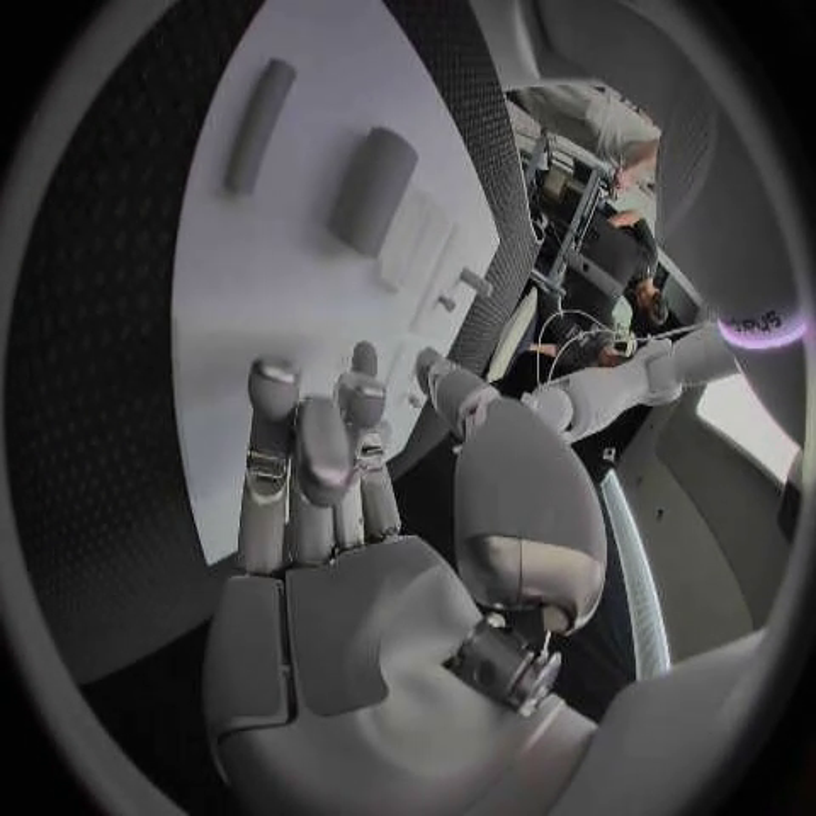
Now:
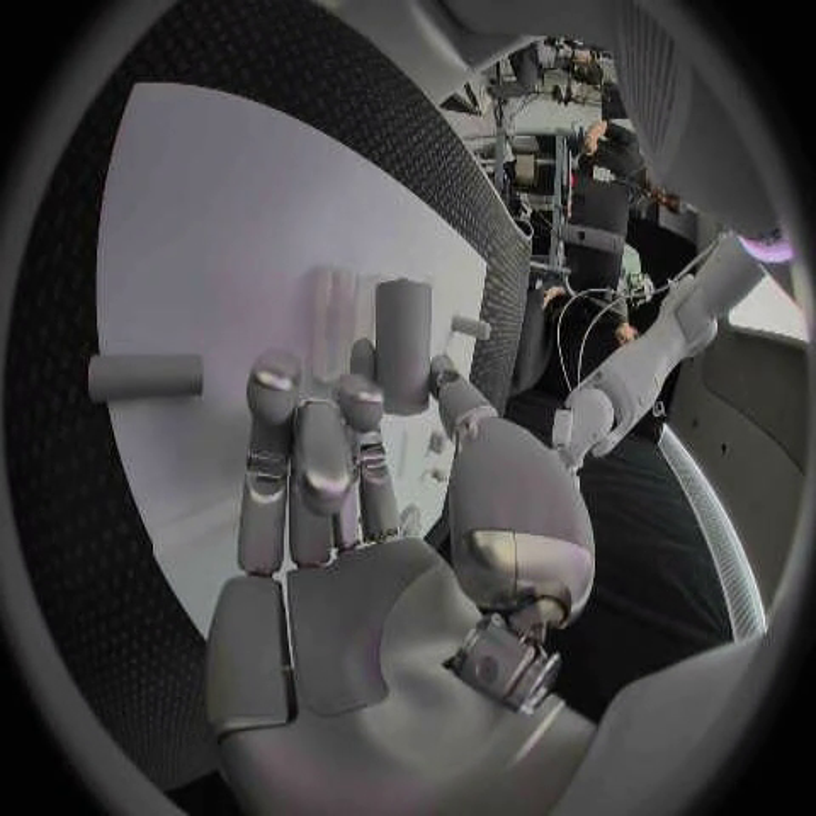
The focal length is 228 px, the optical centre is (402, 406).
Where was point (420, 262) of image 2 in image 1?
[451, 201]
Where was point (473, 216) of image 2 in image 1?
[500, 192]
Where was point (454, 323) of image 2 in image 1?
[463, 273]
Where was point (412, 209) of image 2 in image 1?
[458, 155]
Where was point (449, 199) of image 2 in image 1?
[487, 165]
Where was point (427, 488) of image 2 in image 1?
[396, 414]
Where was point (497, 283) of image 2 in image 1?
[505, 258]
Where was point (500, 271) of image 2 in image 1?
[510, 250]
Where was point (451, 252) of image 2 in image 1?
[475, 209]
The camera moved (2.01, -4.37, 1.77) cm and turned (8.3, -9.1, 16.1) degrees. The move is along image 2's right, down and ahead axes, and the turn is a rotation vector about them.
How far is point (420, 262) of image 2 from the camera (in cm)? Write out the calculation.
In image 1: (451, 201)
Lens distortion: too large to triangulate
Depth by eye ≈ 18.6 cm
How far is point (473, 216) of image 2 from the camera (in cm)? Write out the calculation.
In image 1: (500, 192)
Lens distortion: too large to triangulate
Depth by eye ≈ 24.9 cm
